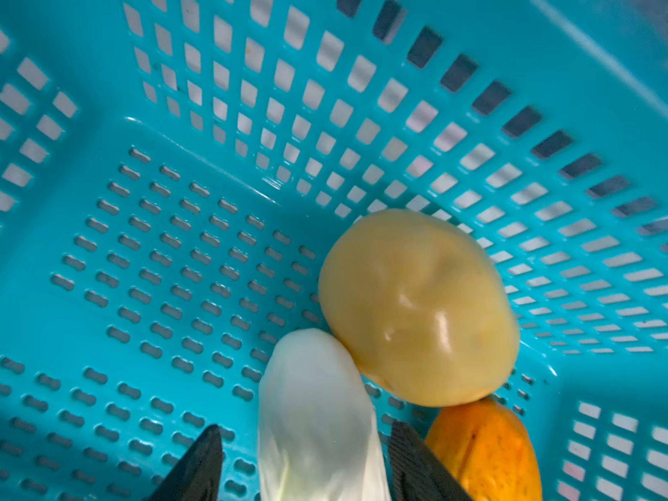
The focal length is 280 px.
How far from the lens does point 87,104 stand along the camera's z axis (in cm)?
11.5

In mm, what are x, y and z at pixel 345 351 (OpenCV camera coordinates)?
(4, 38, 109)

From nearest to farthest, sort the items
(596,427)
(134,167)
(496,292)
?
1. (496,292)
2. (134,167)
3. (596,427)

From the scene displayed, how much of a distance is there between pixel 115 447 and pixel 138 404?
1.8 cm

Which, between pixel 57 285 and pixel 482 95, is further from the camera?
pixel 57 285

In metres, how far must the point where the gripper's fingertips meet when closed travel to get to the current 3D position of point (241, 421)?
0.052

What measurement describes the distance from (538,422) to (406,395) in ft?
0.410

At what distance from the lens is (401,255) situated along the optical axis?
0.097 metres

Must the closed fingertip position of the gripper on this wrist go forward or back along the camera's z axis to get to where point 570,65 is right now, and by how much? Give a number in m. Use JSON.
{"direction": "back", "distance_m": 0.019}

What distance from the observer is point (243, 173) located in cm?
13.8

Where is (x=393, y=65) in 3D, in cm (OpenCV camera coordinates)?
(1.5, -4.6, 8.1)

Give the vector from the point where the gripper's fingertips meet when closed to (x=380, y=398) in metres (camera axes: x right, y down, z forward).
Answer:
(0.035, 0.016, 0.059)

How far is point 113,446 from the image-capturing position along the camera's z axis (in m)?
0.107

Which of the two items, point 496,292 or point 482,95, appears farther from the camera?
point 496,292

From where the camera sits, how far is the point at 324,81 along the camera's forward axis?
9.0 cm

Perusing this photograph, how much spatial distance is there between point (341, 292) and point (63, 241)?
124 mm

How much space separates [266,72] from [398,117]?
0.045 metres

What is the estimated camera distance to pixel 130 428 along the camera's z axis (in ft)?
0.360

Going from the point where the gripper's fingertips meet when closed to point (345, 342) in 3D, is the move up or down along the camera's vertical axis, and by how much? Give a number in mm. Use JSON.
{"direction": "up", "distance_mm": 24}

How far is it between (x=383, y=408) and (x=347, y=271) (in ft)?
0.283

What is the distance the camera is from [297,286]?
145mm

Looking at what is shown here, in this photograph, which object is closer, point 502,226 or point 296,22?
point 296,22

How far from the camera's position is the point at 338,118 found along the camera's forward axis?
0.099 meters

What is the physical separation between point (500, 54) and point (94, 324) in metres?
0.165

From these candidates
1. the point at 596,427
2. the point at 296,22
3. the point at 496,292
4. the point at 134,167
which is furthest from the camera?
the point at 596,427

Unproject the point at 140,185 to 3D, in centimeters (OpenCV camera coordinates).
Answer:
(-9.2, -2.8, 12.7)

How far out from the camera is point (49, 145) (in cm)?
10.7
